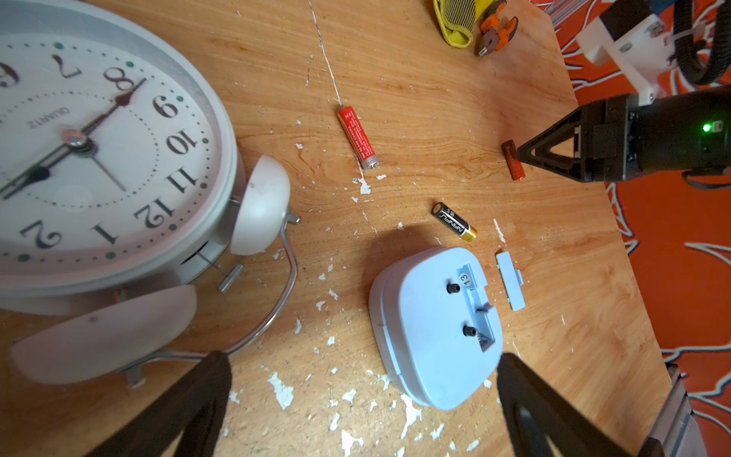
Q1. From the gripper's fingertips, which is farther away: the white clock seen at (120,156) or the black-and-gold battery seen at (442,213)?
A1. The black-and-gold battery.

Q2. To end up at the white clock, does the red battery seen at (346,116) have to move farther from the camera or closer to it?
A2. Closer.

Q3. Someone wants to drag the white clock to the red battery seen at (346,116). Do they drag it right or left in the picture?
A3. Right.

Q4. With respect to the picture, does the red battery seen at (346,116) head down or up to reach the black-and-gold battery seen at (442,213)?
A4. Down.

